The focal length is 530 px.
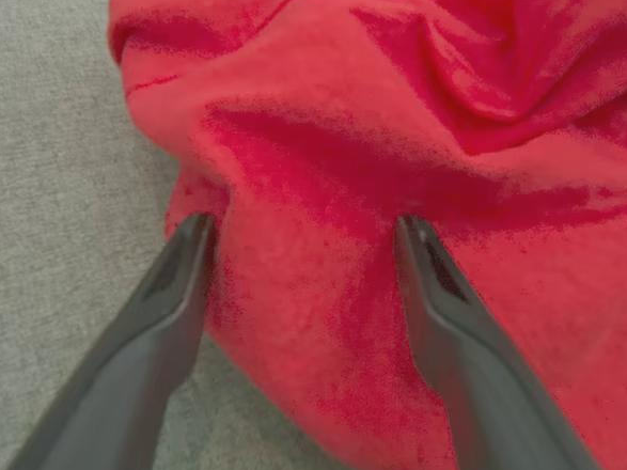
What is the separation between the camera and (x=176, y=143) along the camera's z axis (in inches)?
3.70

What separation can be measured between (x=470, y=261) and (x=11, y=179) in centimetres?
12.1

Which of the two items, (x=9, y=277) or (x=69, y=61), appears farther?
(x=69, y=61)

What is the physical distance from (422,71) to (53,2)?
0.165 metres

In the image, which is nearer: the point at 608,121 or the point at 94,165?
the point at 608,121

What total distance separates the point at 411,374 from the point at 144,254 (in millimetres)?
74

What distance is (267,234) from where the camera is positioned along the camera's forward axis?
0.092 m

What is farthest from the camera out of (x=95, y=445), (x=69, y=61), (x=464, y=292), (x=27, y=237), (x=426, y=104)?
(x=69, y=61)

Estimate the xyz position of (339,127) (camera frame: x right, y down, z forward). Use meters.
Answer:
(0.005, -0.019, 0.090)

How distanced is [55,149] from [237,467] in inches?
4.02

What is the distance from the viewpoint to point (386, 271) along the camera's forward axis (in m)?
0.102

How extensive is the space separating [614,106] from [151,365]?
106 mm

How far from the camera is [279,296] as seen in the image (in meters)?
0.093

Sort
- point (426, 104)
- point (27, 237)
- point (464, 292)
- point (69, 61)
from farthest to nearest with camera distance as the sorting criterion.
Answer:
point (69, 61), point (27, 237), point (426, 104), point (464, 292)

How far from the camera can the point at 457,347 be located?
7.6cm

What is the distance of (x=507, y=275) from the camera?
0.337 ft

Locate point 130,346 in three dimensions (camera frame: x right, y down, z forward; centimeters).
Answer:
(-2.6, 1.6, 7.3)

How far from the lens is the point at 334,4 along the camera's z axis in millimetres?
96

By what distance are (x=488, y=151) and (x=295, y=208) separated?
0.133 feet

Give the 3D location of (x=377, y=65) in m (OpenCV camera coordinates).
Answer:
(0.012, -0.031, 0.093)

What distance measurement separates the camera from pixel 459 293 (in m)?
0.084

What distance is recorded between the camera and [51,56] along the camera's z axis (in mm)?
173

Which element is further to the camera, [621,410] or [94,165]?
[94,165]
